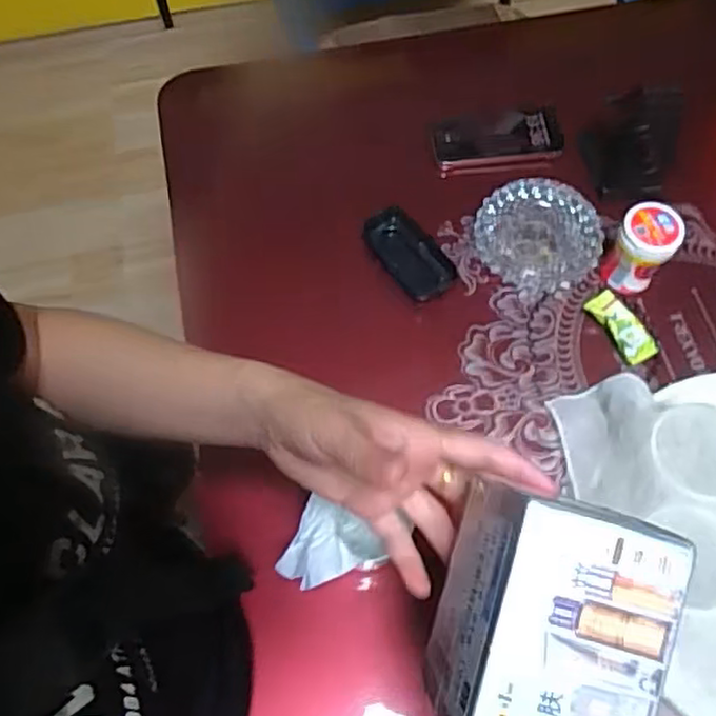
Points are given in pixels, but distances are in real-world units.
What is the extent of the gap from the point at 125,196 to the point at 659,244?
1.417 meters

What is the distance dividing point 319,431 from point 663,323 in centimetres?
49.8

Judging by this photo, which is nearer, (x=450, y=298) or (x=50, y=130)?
(x=450, y=298)

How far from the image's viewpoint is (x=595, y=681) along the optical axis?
235mm

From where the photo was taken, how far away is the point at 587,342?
2.240ft

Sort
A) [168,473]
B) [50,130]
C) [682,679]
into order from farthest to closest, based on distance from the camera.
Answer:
[50,130], [168,473], [682,679]

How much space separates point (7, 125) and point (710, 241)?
5.599ft

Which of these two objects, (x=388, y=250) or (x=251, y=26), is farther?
(x=251, y=26)

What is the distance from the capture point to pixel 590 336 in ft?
2.244

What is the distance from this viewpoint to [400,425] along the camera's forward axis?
0.337 metres

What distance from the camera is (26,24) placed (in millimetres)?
1686

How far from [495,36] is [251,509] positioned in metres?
0.665

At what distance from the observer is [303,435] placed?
32.3 cm

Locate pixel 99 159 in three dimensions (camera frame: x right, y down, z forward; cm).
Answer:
(-65.9, -50.6, 174.8)

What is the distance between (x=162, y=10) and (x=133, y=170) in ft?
1.493

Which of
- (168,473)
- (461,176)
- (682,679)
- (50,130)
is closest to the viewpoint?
(682,679)

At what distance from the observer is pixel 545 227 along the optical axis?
28.38 inches

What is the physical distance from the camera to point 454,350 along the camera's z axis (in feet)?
2.233

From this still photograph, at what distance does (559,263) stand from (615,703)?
0.529 m

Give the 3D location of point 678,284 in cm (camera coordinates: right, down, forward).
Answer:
(32.7, -7.5, 69.8)

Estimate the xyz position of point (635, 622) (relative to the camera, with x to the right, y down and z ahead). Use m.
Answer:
(0.096, 0.091, 0.236)

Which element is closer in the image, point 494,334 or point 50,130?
point 494,334

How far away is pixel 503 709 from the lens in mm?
234
